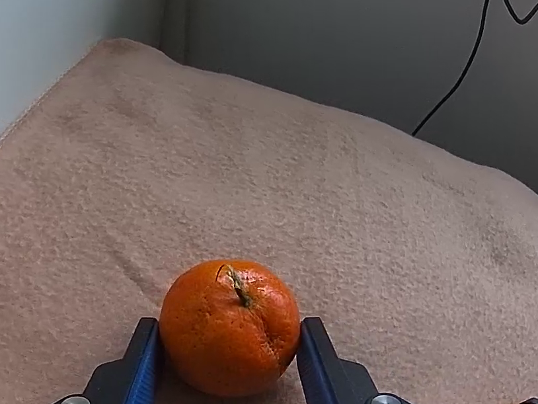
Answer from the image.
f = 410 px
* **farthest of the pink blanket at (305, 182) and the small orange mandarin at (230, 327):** The pink blanket.
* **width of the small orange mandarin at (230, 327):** 3.8 cm.
